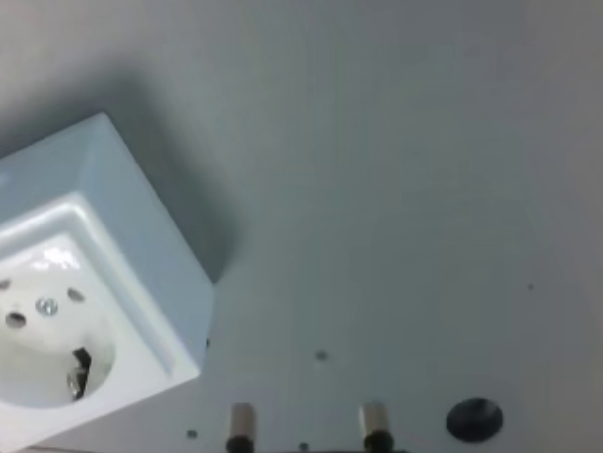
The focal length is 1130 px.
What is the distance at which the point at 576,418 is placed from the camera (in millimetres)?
358

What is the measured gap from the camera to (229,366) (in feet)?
1.13

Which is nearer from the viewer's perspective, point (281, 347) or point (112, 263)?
point (112, 263)

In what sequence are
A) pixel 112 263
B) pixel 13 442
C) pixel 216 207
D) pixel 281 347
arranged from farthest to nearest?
1. pixel 281 347
2. pixel 216 207
3. pixel 13 442
4. pixel 112 263

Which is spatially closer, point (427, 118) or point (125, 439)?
point (427, 118)

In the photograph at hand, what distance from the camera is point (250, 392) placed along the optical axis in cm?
35.0

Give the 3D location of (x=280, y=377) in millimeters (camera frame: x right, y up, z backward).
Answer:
(-7, -46, -348)

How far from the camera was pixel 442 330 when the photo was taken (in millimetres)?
341

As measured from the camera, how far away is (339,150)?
312 mm

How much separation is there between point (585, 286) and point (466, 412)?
5.6cm

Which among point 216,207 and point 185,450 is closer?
point 216,207

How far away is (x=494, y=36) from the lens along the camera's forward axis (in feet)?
0.98

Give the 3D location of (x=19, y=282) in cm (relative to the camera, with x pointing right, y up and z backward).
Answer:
(-6.8, -1.4, -27.5)

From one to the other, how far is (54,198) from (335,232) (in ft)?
0.29

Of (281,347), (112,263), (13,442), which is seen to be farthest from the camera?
(281,347)

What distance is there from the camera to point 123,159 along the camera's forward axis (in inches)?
11.94

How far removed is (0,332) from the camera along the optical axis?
296 mm

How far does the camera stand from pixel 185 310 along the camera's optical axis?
0.30 metres

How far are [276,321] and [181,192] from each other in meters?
0.05

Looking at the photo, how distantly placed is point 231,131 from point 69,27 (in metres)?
0.05

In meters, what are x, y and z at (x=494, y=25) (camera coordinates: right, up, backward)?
(0.049, 0.052, -0.297)
